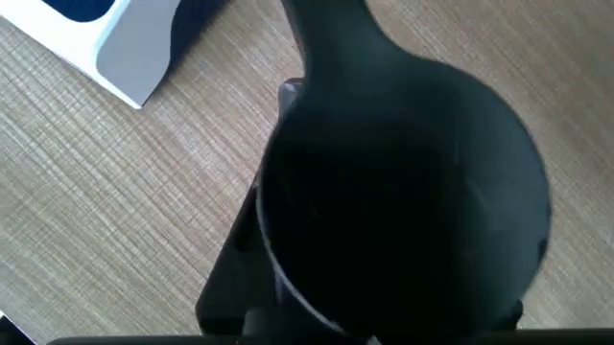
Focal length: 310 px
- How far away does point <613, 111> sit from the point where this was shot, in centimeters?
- 19.5 centimeters or so.
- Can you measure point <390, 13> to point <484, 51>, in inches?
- Straight line: 2.4 inches.
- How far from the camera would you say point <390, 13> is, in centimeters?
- Looks like 18.0 centimeters.
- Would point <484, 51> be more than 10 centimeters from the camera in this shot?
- Yes
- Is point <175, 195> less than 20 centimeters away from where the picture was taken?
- Yes
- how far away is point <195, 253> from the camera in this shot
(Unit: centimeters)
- I'd say 16.6 centimeters.
